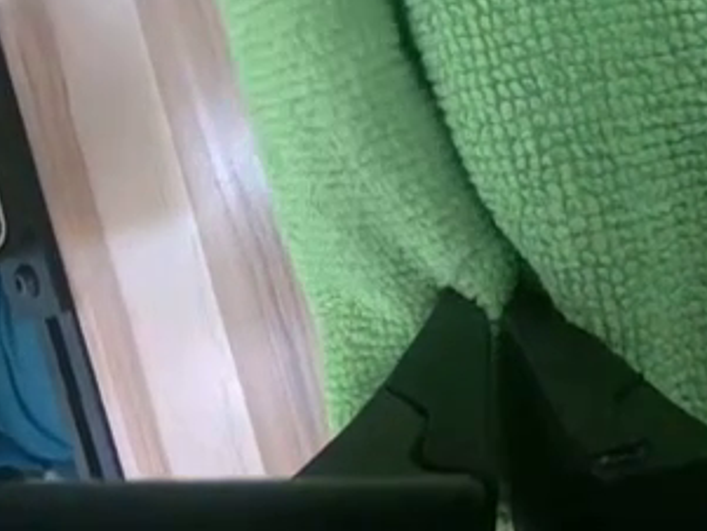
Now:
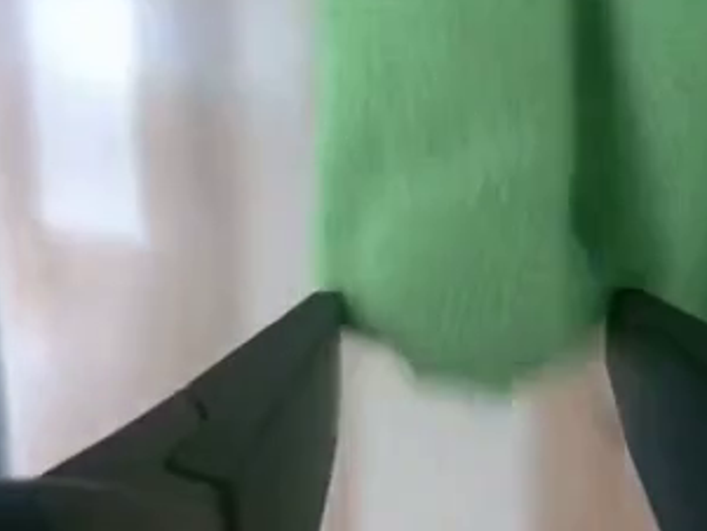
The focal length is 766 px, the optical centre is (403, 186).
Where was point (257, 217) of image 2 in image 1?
hidden
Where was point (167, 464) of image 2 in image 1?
on the gripper
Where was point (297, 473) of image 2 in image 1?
on the gripper
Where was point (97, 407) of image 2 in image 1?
out of view
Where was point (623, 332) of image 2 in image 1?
on the gripper
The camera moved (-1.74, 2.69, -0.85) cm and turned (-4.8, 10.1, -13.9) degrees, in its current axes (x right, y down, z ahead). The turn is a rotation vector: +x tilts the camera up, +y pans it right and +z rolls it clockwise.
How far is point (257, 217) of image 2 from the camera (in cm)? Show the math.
Match in image 1: hidden, so can't triangulate
Depth ≈ 15.2 cm
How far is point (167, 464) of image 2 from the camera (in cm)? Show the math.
Match in image 1: it moves with the camera, so can't triangulate
Depth ≈ 6.0 cm
